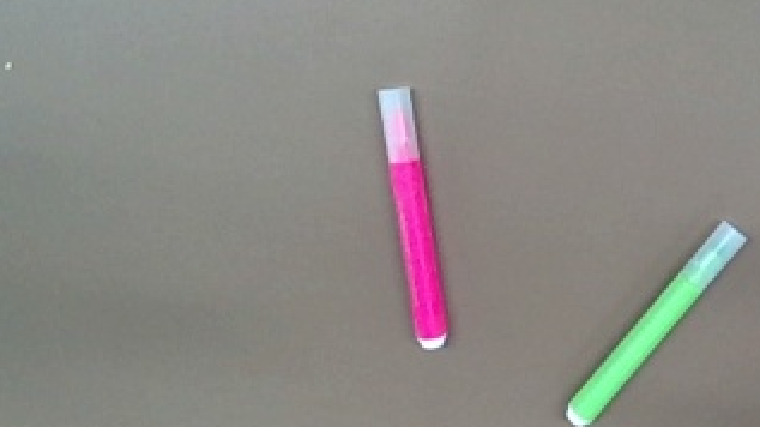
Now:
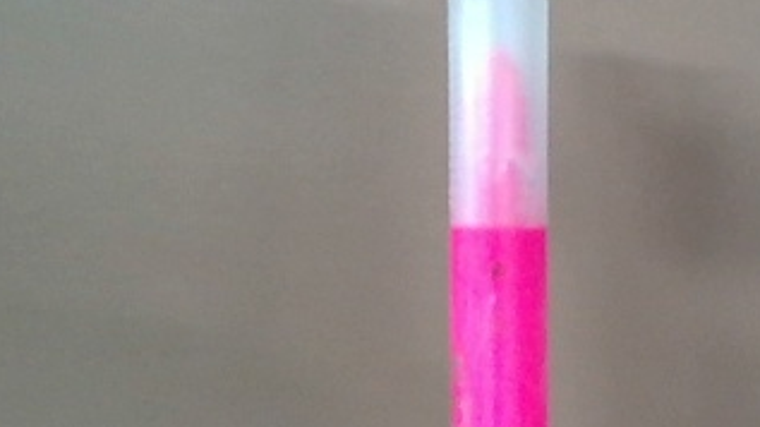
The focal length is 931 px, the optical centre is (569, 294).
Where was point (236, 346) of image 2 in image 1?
[231, 268]
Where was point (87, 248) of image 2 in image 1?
[158, 222]
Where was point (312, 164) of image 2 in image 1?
[267, 177]
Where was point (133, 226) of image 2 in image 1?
[181, 211]
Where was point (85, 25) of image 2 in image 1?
[161, 117]
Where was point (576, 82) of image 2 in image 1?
[385, 135]
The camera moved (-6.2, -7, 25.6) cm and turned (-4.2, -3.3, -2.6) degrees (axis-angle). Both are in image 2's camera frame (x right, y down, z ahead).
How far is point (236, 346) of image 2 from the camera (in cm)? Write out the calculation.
In image 1: (231, 268)
Lens distortion: small
Without the rotation = (231, 268) rotated by (4.2, 3.3, 2.6) degrees = (292, 187)
Parallax in y = 187 − 346 = -159 px
Pixels from centre = 187 − 294 = -107 px
Depth = (focal length × move down − pixels from centre × move ahead) / parallax = (931 × (-7) − (-107) × 25.6) / (-159) = (-6517 − (-2739.2)) / (-159) = -3777.8 / (-159) = 23.8 cm
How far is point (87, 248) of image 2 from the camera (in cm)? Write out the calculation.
In image 1: (158, 222)
Lens distortion: small
Without the rotation = (158, 222) rotated by (4.2, 3.3, 2.6) degrees = (222, 138)
Parallax in x = 222 − 87 = 135 px
Pixels from centre = 222 − 569 = -347 px
Depth = (focal length × move right − pixels from centre × move ahead) / parallax = (931 × (-6.2) − (-347) × 25.6) / 135 = (-5772.2 − (-8883.2)) / 135 = 3111 / 135 = 23.0 cm
